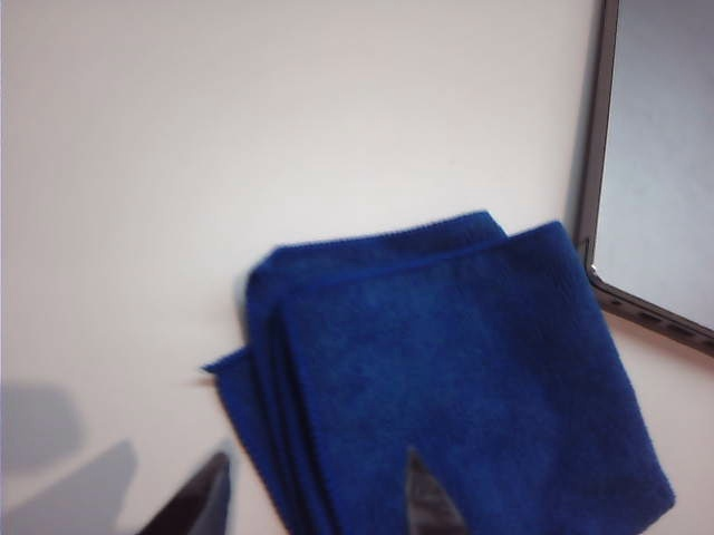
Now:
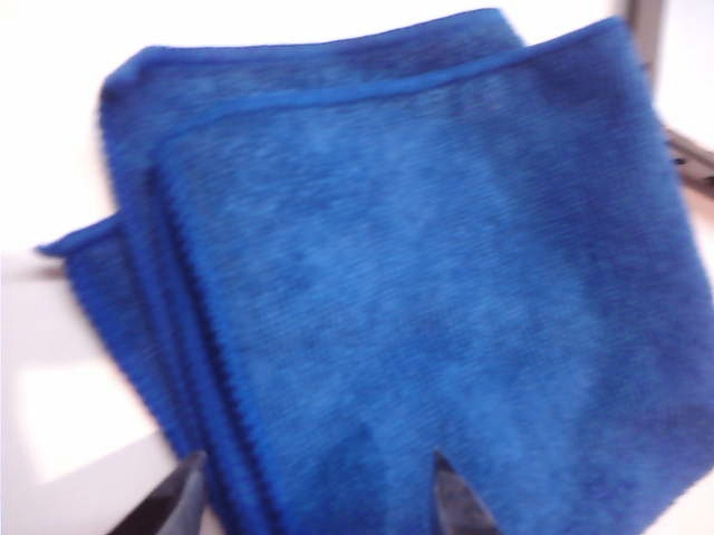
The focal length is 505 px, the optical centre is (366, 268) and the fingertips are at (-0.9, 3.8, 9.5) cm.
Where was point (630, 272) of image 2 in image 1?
[576, 382]
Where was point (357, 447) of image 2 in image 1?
[393, 497]
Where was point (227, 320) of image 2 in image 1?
[315, 411]
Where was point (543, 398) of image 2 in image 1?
[519, 470]
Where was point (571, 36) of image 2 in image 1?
[528, 232]
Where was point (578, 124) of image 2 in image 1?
[536, 284]
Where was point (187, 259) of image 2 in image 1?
[294, 373]
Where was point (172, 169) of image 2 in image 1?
[287, 319]
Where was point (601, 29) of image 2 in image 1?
[548, 228]
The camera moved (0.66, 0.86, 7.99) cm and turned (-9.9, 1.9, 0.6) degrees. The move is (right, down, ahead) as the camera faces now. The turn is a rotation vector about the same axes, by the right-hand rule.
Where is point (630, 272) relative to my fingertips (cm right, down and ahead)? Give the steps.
Same point in image 1: (576, 382)
Lens distortion: small
With the camera's turn undone = (576, 382) rotated by (9.9, -1.9, -0.6) degrees = (553, 290)
Parallax in x = 553 - 630 = -77 px
Pixels from centre = 553 - 366 = 187 px
Depth = (focal length * move right - pixels from centre * move ahead) / parallax = (505 * 0.66 - 187 * 7.99) / (-77) = (333.3 - 1494.13) / (-77) = -1160.83 / (-77) = 15.1 cm
Right of the camera = (x - centre x) * depth / focal length = (630 - 366) * 15.1 / 505 = 7.9 cm
Down from the camera = (y - centre y) * depth / focal length = (272 - 268) * 15.1 / 505 = 0.1 cm
From the fingertips = (right, down, depth) - fingertips = (7.9, 0.1, 15.1) - (-0.9, 3.8, 9.5) = (8.8, -3.7, 5.6) cm
Would the fingertips close on that exact spot? no
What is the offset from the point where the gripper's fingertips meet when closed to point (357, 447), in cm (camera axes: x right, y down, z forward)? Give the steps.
Same point in image 1: (393, 497)
Lens distortion: small
With the camera's turn undone = (393, 497) rotated by (9.9, -1.9, -0.6) degrees = (377, 398)
Parallax in y = 398 - 447 = -49 px
Pixels from centre = 398 - 268 = 130 px
Depth = (focal length * move down - pixels from centre * move ahead) / parallax = (505 * 0.86 - 130 * 7.99) / (-49) = (434.3 - 1038.7) / (-49) = -604.4 / (-49) = 12.3 cm
Right of the camera = (x - centre x) * depth / focal length = (357 - 366) * 12.3 / 505 = -0.2 cm
Down from the camera = (y - centre y) * depth / focal length = (447 - 268) * 12.3 / 505 = 4.4 cm
From the fingertips = (right, down, depth) - fingertips = (-0.2, 4.4, 12.3) - (-0.9, 3.8, 9.5) = (0.7, 0.6, 2.8) cm
Would the fingertips close on that exact spot? no
